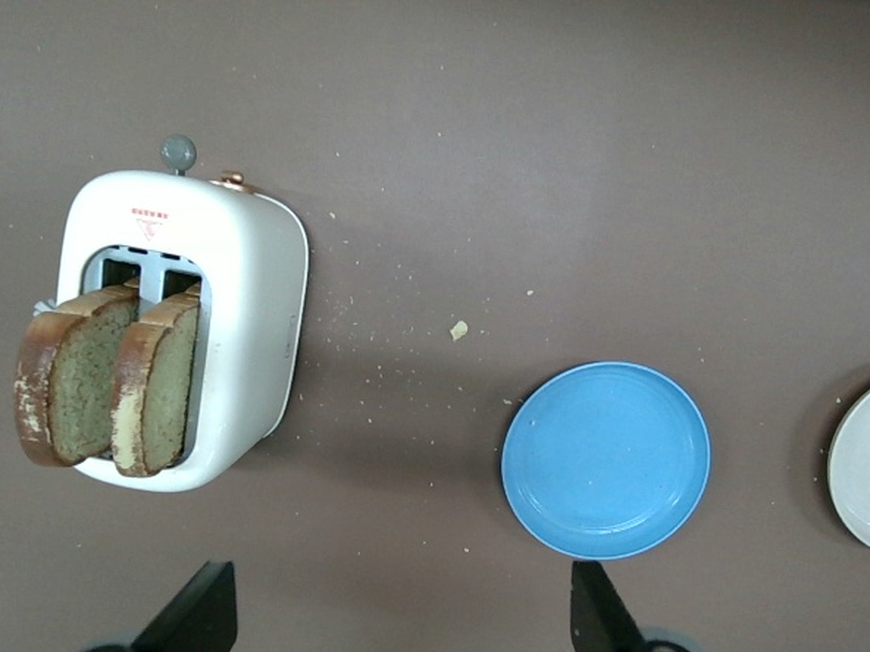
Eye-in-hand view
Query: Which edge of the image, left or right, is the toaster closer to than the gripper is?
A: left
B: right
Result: A: left
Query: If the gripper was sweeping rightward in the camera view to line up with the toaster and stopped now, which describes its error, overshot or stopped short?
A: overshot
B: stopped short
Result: A: overshot
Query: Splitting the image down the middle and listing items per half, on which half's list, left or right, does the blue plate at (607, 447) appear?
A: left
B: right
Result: B: right
